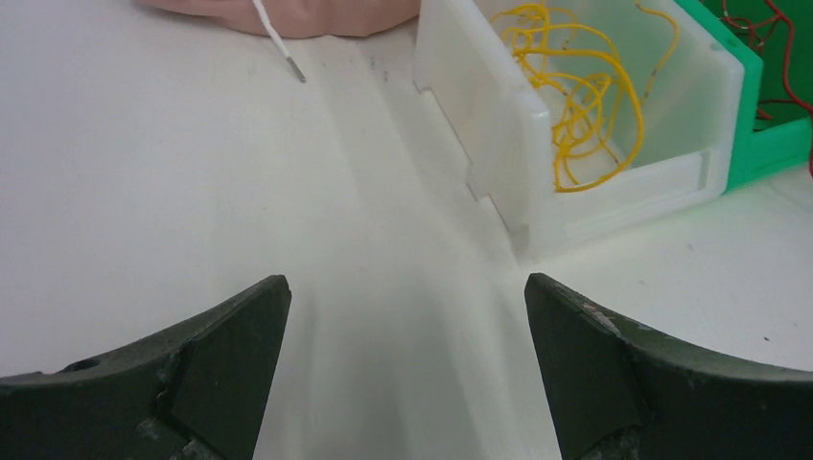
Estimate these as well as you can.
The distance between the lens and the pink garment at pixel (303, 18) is 0.274 metres.
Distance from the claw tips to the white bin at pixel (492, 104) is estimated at 0.097 metres.
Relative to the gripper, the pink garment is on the left.
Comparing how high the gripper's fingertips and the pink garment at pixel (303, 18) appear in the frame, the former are lower.
